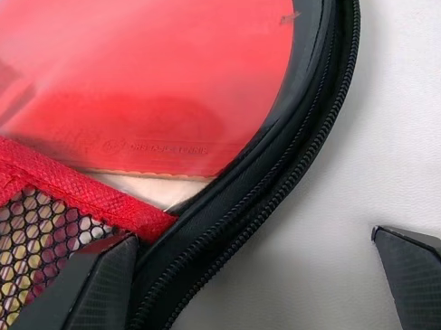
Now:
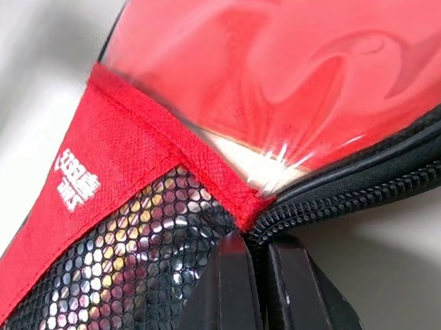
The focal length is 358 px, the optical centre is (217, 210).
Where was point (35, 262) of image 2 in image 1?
out of view
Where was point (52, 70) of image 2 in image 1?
out of view
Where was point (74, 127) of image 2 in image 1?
out of view
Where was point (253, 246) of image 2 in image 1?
on the gripper
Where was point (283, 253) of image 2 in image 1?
on the gripper
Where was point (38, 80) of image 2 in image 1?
out of view
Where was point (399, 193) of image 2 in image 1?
on the gripper
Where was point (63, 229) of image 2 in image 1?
out of view
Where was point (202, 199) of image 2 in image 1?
moved
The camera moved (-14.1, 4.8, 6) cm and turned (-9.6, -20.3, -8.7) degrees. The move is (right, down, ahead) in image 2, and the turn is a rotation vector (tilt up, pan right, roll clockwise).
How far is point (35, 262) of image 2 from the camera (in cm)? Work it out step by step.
Match in image 1: out of view, so can't triangulate
Depth by eye ≈ 14.5 cm
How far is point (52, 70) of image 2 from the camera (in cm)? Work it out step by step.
Match in image 1: out of view, so can't triangulate
Depth by eye ≈ 22.8 cm
